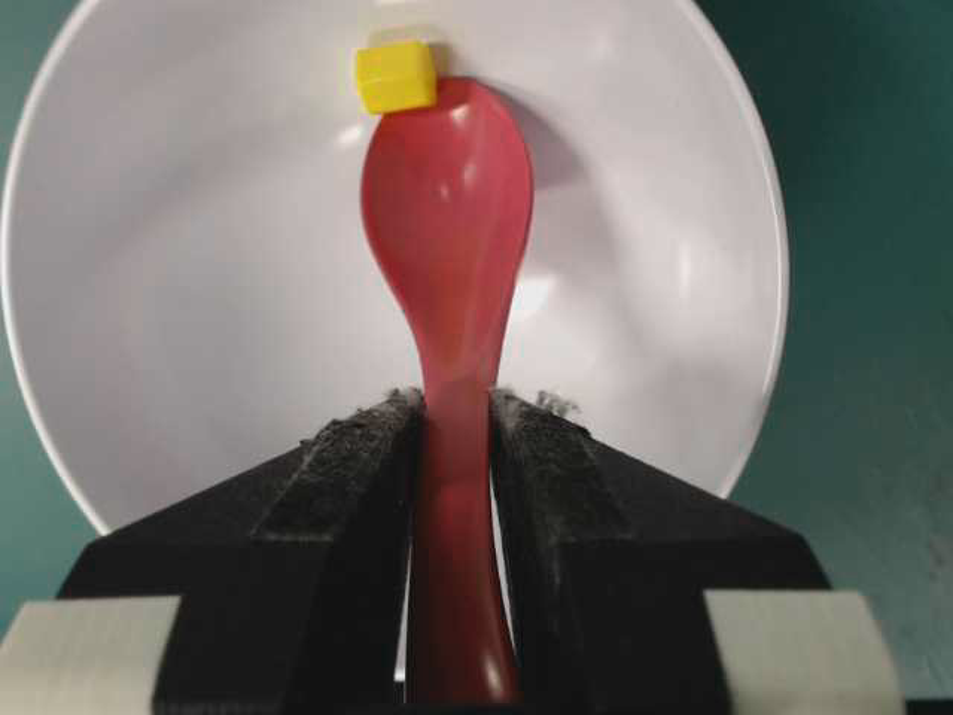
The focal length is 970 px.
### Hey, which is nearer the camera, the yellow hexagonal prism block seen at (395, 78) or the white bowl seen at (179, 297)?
yellow hexagonal prism block

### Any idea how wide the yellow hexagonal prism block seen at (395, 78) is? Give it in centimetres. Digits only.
1.7

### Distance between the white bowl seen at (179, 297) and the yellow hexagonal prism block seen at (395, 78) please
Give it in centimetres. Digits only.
7.3

